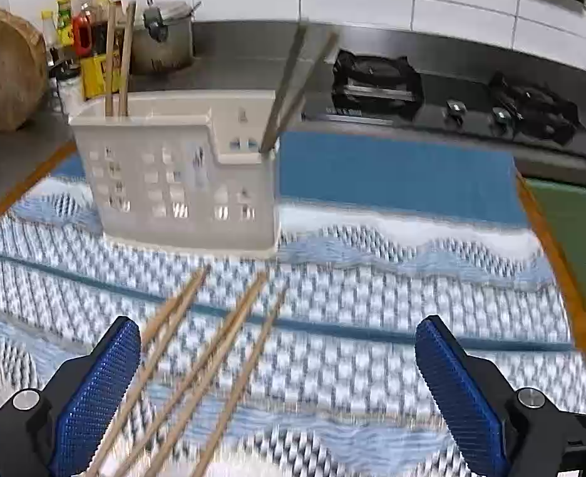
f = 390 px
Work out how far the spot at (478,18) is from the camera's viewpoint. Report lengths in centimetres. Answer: 90.4
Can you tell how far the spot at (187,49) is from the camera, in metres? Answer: 0.953
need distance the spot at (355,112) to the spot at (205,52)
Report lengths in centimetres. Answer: 60.5
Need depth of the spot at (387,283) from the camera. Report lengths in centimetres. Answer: 34.9
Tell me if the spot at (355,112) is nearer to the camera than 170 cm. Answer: yes
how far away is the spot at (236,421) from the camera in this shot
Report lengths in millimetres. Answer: 249
